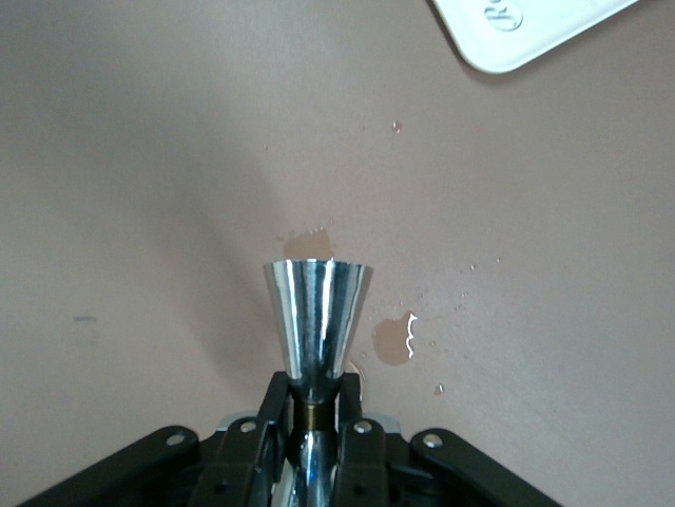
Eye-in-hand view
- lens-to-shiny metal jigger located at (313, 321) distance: 13.4 centimetres
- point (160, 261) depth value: 34.5 centimetres
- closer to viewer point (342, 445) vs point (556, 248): point (342, 445)
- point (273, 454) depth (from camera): 12.4 centimetres
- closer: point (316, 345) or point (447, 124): point (316, 345)
